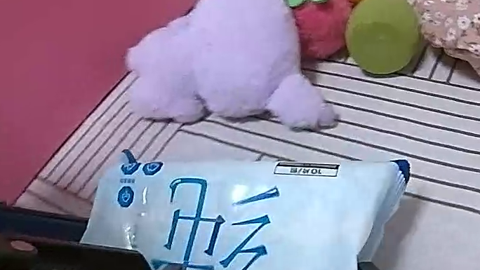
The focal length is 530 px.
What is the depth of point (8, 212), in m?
0.183
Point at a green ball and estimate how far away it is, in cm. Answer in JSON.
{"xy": [384, 34], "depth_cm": 26.0}
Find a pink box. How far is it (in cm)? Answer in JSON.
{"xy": [27, 64], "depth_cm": 27.0}
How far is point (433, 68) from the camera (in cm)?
27.3
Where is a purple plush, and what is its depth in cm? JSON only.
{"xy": [222, 51], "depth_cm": 25.7}
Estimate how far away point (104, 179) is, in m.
0.202
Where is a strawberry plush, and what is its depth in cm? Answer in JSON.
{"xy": [317, 17], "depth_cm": 27.4}
